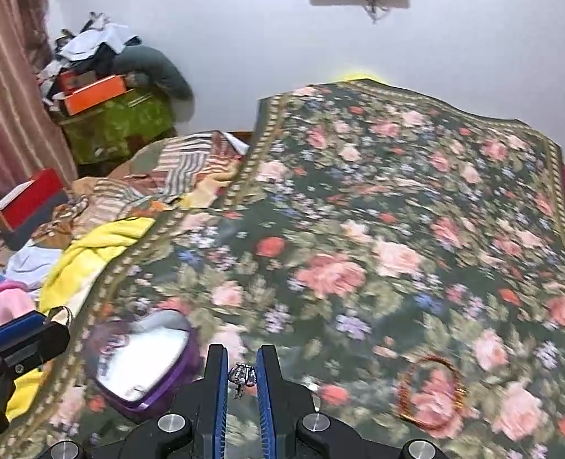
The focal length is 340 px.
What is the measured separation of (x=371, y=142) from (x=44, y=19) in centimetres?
206.2

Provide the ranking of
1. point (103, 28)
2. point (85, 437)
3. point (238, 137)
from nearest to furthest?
point (85, 437), point (238, 137), point (103, 28)

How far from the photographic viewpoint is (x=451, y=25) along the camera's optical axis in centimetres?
110.6

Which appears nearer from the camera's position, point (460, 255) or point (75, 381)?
point (75, 381)

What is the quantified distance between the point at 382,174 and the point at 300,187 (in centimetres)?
15.6

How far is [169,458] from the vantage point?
0.201ft

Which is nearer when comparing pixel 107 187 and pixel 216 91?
pixel 107 187

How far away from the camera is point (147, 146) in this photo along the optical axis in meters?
1.208

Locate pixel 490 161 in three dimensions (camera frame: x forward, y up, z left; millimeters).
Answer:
(631, 156, -449)

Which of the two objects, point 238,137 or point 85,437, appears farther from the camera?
point 238,137

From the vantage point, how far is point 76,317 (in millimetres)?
362

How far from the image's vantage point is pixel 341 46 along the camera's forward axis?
4.400ft

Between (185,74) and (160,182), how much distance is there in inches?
36.32

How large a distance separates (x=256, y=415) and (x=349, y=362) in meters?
0.088

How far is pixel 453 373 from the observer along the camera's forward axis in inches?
9.55

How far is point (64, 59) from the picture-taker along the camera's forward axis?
1.294m

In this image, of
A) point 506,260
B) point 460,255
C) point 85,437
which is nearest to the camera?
point 85,437

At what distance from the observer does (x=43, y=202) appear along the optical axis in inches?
39.44

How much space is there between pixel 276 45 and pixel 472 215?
125.1 cm

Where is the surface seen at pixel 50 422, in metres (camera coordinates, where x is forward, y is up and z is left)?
(0.248, -0.193, 0.232)

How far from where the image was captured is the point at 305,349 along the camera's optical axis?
0.282 metres

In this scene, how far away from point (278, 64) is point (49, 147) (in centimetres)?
124.4

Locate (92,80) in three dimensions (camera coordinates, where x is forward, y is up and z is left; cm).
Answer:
(130.6, 72.6, 84.1)
